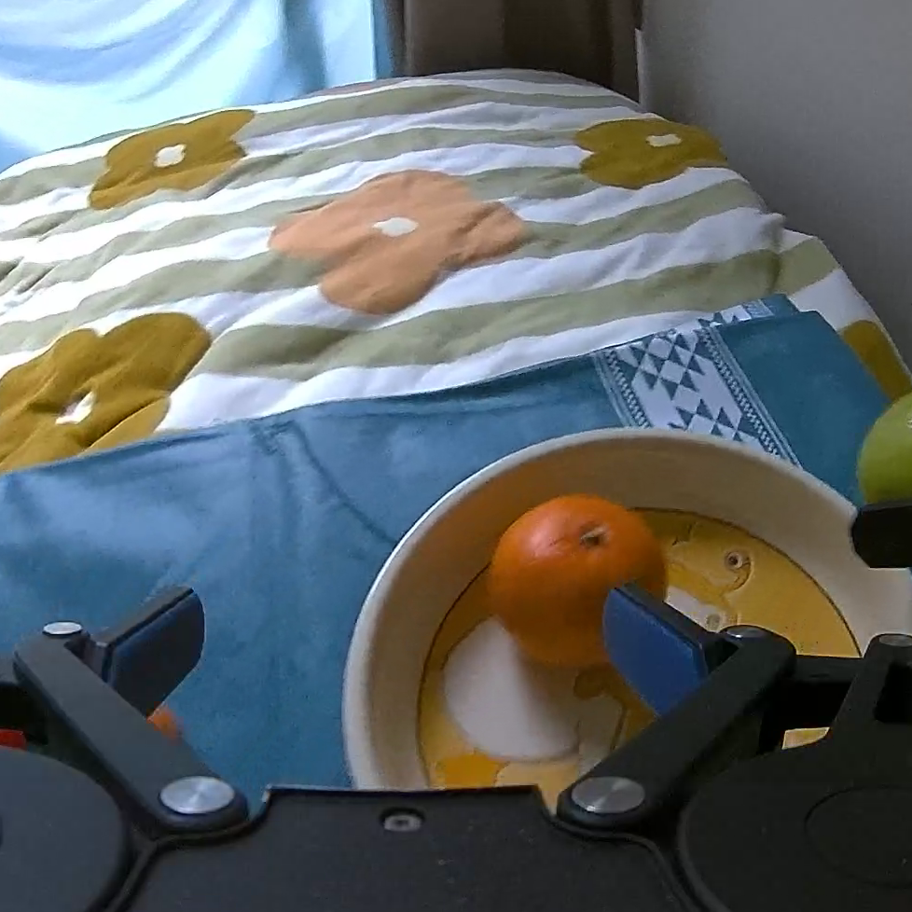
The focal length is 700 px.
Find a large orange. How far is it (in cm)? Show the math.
Position in the image: (578, 546)
Edges: (517, 641), (629, 510)
Span in pixels = sqrt((629 - 517)**2 + (641 - 510)**2) = 172 px
Physical span ~ 5.4 cm
Depth = focal length * physical span / span in pixels = 700 * 5.4 / 172 = 22.0 cm
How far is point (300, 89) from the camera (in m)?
1.38
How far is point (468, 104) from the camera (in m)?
1.00
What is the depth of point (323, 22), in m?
1.29
